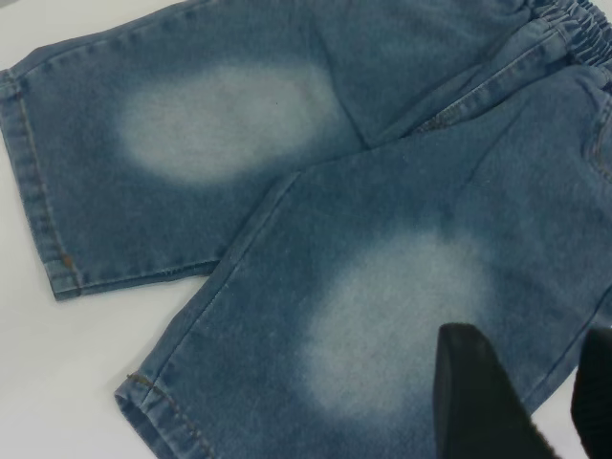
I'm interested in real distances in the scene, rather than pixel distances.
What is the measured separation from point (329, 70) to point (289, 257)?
17.8 cm

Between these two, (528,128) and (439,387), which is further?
(528,128)

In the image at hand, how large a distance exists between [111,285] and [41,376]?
0.07 m

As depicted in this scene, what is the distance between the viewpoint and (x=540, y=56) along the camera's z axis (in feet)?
1.63

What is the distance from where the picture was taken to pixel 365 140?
47.8cm

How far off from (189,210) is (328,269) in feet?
0.37

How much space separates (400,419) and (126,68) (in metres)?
0.34

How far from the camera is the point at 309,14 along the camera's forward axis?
1.700 feet

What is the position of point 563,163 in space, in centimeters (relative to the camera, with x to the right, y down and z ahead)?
(19.8, -5.7, 46.6)

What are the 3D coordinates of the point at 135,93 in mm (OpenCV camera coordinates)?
(-142, -115, 472)

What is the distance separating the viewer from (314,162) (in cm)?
46.7

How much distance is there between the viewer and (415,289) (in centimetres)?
42.6

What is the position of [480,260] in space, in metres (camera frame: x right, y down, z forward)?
(0.125, 0.018, 0.438)

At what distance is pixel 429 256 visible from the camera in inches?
17.17

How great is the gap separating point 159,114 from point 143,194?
71 mm

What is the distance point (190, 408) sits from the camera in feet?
1.28

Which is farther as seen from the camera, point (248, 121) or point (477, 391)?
point (248, 121)

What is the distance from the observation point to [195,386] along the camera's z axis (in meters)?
0.39

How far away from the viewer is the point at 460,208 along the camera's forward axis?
1.476 ft

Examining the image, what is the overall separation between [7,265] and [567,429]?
0.40 metres
